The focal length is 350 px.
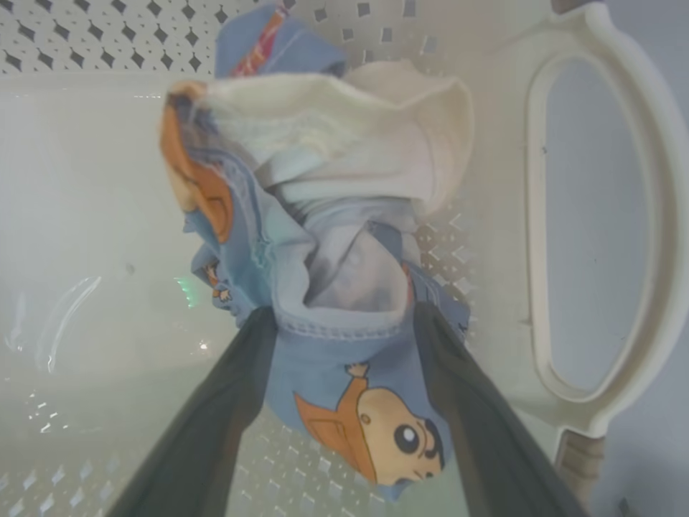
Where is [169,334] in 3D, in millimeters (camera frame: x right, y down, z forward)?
(-99, 43, 202)

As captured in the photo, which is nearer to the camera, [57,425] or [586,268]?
[57,425]

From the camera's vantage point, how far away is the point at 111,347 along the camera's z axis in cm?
19.4

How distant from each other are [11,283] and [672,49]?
54.3cm

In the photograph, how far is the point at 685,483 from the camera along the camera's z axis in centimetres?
34.2

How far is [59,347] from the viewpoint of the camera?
18.7cm

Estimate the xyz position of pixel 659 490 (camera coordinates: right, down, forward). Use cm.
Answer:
(31.6, 23.4, 33.6)

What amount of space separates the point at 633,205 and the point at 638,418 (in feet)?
0.659

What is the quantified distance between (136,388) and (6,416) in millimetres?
62

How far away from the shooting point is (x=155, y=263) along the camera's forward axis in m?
0.198

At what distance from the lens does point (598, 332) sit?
11.81 inches

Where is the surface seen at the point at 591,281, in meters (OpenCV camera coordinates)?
(0.209, 0.020, 0.293)

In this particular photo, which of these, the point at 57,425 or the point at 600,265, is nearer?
the point at 57,425

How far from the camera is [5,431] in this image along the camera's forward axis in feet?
0.580

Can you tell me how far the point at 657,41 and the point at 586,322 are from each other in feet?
0.886

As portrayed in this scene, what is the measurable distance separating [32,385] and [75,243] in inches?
3.05

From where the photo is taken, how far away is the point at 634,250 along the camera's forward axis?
309mm

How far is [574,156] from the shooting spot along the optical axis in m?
0.277

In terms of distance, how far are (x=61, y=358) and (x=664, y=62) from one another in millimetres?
525

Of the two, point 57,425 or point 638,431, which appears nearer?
point 57,425

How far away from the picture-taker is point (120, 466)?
188mm
